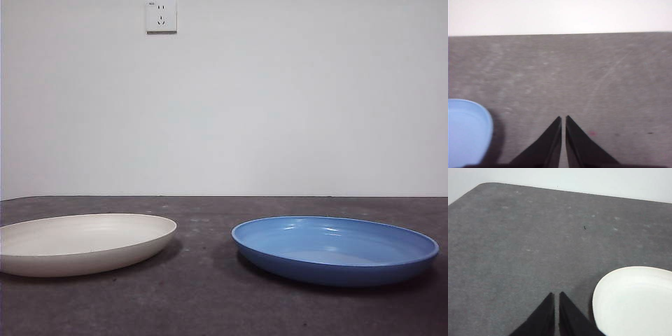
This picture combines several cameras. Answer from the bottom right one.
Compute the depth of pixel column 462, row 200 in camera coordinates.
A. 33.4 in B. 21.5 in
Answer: B. 21.5 in
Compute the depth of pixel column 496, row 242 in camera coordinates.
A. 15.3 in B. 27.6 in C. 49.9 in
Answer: A. 15.3 in
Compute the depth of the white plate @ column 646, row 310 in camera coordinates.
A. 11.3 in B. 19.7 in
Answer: A. 11.3 in
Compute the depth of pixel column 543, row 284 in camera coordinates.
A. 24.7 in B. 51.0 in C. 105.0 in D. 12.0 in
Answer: D. 12.0 in
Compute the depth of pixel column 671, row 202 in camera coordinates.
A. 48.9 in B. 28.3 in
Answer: B. 28.3 in
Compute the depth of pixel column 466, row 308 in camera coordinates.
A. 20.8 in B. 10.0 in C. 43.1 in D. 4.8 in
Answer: B. 10.0 in
